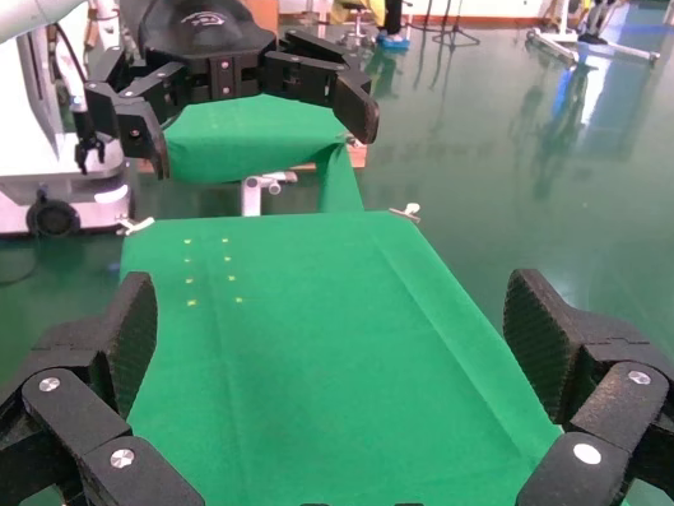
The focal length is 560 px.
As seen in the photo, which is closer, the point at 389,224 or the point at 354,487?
the point at 354,487

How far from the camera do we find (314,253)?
0.978 meters

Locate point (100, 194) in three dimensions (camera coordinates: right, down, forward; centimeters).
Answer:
(-83.9, -20.7, 190.8)

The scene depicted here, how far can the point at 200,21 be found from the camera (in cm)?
30.3

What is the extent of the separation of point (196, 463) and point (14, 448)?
0.572 meters

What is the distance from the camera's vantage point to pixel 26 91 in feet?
5.576

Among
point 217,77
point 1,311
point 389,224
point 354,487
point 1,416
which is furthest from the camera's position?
point 1,311

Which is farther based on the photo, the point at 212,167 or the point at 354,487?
the point at 212,167

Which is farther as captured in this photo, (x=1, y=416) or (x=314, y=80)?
(x=314, y=80)

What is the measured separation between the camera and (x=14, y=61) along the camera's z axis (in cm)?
165.2

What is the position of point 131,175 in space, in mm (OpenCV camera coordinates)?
(-884, -334, 2332)

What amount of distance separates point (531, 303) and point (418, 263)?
2.740 ft

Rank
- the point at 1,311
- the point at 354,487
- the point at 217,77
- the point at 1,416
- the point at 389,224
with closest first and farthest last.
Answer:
the point at 1,416, the point at 217,77, the point at 354,487, the point at 389,224, the point at 1,311

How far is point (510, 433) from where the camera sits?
2.222ft

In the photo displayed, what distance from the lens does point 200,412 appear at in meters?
0.673

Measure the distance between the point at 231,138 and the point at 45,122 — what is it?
0.812m

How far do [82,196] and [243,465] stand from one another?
61.63 inches

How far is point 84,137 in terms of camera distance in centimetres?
170.3

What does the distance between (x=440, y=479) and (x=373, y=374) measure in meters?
0.169

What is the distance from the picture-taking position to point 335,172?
152.7cm

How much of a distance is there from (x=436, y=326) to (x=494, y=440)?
8.08 inches

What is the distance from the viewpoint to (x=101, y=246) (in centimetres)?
186.6

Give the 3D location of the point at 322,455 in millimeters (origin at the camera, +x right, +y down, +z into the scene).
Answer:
(-17, 231, 633)
